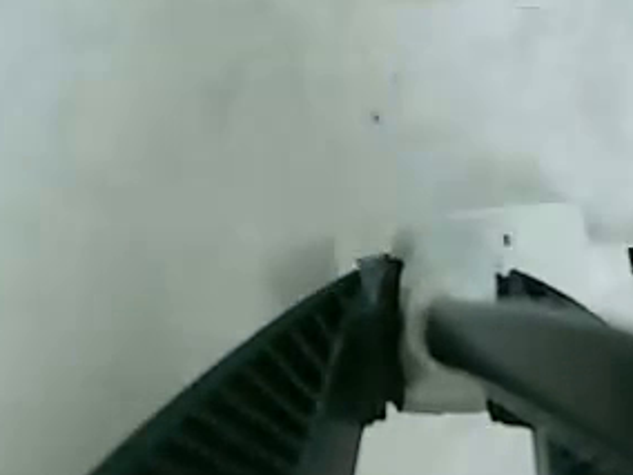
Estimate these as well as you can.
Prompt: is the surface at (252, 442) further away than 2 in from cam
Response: Yes

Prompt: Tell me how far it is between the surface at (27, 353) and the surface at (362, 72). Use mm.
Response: Approx. 94 mm

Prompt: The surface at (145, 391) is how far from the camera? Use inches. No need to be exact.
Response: Approx. 9 in

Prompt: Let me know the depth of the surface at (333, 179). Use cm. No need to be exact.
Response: Approx. 23 cm

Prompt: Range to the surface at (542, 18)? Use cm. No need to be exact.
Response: Approx. 22 cm

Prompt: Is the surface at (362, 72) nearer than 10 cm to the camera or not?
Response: No

